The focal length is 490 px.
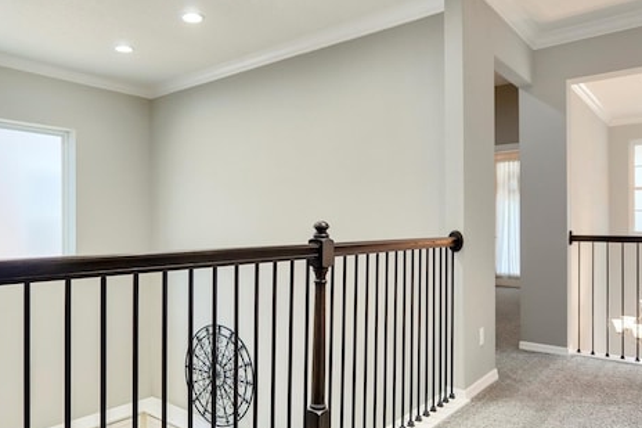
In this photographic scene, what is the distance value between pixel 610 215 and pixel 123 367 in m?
6.77

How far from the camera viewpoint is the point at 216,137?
4958 millimetres

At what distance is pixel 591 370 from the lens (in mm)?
3693

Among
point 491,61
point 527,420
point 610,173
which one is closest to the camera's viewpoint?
point 527,420

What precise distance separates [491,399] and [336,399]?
1334 mm

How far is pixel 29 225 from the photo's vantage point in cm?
458

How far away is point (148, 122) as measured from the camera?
564cm

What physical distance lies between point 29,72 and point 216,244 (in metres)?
2.42

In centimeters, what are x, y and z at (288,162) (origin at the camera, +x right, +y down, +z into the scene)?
(-30, -45, 437)

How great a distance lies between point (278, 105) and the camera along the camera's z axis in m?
4.44

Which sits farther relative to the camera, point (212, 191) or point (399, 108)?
point (212, 191)

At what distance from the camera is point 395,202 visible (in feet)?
12.2

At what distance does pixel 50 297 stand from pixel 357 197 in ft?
10.2

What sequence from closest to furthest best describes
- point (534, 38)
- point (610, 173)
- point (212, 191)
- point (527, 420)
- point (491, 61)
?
point (527, 420) → point (491, 61) → point (534, 38) → point (212, 191) → point (610, 173)

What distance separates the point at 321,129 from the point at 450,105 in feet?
4.08

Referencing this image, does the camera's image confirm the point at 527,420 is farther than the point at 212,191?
No

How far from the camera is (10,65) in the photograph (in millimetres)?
4357

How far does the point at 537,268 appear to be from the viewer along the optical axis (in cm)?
438

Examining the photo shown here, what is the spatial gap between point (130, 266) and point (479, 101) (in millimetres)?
2724

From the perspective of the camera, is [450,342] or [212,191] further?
[212,191]

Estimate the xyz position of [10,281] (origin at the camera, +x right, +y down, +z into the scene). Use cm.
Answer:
(-69, 15, 103)

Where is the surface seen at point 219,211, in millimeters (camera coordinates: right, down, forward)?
(-1036, -28, 4922)

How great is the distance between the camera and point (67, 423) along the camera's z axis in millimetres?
1172
